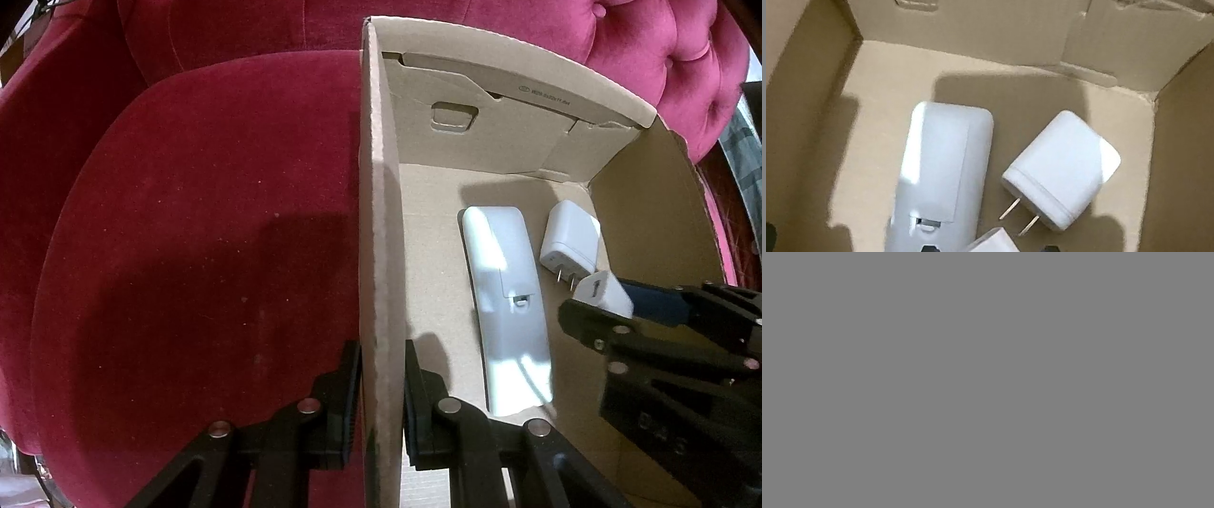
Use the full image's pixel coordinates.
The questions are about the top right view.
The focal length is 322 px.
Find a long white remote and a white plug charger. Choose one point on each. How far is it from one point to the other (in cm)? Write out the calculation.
Long white remote: at (940, 175), depth: about 16.2 cm
White plug charger: at (1061, 170), depth: about 15.2 cm
Difference in the image plane: about 6.0 cm
Depth difference = 16.2 - 15.2 = 1.0 cm
Straight-line distance = sqrt(difference in the image plane^2 + depth difference^2) = sqrt(6.0^2 + 1.0^2) = 6.1 cm
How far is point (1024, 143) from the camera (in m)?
0.183
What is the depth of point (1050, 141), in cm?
15.6
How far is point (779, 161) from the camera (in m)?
0.145
